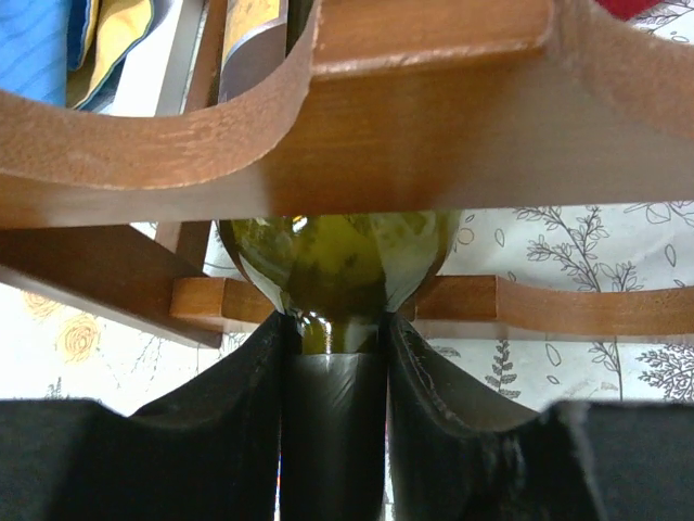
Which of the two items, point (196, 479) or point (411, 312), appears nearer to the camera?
point (196, 479)

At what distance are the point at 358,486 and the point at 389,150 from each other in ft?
0.268

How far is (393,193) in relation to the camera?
0.078m

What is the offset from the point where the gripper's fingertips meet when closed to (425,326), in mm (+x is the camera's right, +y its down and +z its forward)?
(31, 3, 15)

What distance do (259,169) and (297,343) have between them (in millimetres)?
57

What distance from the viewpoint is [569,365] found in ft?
0.569

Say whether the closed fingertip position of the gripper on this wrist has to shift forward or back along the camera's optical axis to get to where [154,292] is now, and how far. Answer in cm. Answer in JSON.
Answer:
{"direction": "forward", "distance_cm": 1.9}

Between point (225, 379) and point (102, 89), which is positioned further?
point (102, 89)

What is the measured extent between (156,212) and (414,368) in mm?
61

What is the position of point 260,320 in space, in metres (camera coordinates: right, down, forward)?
(-0.031, 0.022, 0.168)

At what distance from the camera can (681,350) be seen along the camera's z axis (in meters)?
0.167

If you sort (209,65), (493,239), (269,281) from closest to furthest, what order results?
(269,281) < (493,239) < (209,65)

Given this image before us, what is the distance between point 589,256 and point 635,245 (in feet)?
0.058

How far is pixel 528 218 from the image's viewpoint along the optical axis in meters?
0.198

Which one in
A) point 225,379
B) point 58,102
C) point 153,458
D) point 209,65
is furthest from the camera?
point 58,102

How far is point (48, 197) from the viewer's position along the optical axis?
0.088m

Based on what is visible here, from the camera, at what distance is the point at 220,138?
79 millimetres

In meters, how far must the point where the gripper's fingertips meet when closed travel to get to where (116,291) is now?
0.072

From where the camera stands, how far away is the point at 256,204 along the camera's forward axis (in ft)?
0.277

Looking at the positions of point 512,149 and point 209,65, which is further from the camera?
point 209,65

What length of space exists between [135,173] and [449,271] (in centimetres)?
14.2

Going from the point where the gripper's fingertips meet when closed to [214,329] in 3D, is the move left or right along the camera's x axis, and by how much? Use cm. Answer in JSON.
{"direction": "left", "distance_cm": 5.3}

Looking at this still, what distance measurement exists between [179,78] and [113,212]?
0.203m

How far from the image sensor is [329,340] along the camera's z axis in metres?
0.117

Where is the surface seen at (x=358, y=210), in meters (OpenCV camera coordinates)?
(0.002, -0.009, 0.084)

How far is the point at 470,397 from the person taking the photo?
0.270ft

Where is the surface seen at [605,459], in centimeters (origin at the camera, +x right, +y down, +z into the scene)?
(1.8, 1.4, 3.3)
